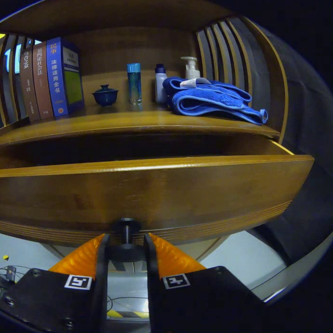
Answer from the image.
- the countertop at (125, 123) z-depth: 18.6 cm
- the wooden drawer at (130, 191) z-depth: 11.2 cm
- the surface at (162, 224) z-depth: 13.9 cm
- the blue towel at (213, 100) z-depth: 22.3 cm
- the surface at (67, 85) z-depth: 28.2 cm
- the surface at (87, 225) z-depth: 12.3 cm
